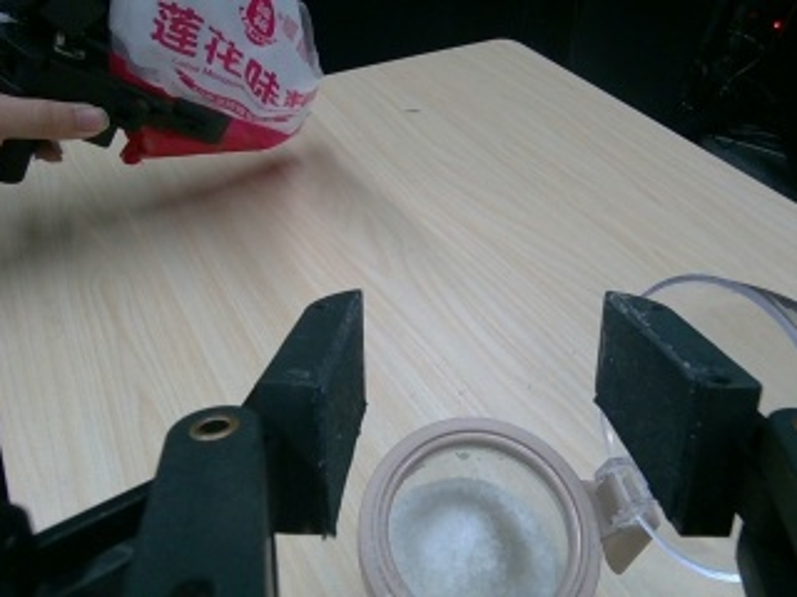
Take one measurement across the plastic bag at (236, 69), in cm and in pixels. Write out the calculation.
Physical span ≈ 12.0 cm
Edges: (130, 81), (318, 60)
Span in the image = √((318 - 130)² + (81 - 60)²) = 189 px
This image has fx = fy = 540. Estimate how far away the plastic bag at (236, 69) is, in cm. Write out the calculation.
Distance = focal length · physical span / span in the image = 540 · 12.0 / 189 = 34.3 cm
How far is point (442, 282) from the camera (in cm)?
38.2
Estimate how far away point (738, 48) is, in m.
1.720
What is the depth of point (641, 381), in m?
0.085
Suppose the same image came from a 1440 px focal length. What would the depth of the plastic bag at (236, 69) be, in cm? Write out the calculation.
Distance = focal length · physical span / span in the image = 1440 · 12.0 / 189 = 91.4 cm
